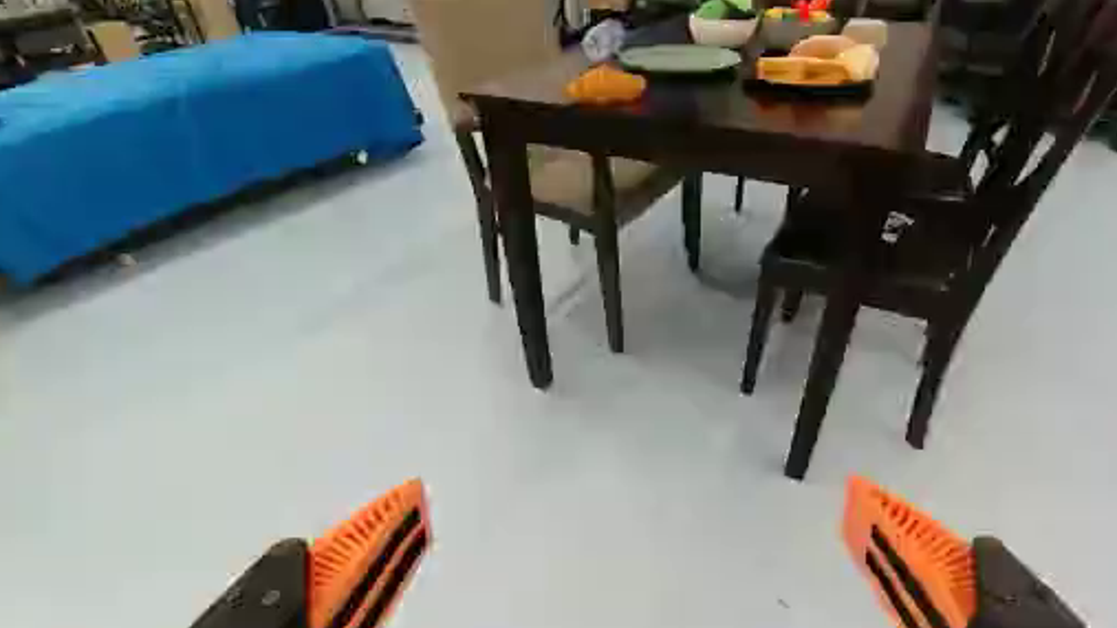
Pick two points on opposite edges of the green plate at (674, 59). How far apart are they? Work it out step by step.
Real size ≈ 24.4 cm
Opposite edges: (620, 59), (741, 59)
Size in pixels = 741 - 620 = 121 px
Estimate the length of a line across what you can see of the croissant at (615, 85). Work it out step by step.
Real size ≈ 12.7 cm
Opposite edges: (569, 85), (646, 85)
Size in pixels = 646 - 569 = 77 px
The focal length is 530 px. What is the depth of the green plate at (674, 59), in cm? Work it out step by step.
Distance = focal length × real size / size in pixels = 530 × 24.4 / 121 = 106.9 cm
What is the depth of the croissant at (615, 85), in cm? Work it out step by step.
Distance = focal length × real size / size in pixels = 530 × 12.7 / 77 = 87.4 cm
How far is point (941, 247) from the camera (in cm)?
108.4
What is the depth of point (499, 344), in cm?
151.8
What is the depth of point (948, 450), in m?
1.20
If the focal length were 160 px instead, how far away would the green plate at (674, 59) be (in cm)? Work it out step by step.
Distance = focal length × real size / size in pixels = 160 × 24.4 / 121 = 32.3 cm
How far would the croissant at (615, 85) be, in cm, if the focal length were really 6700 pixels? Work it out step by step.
Distance = focal length × real size / size in pixels = 6700 × 12.7 / 77 = 1105.1 cm
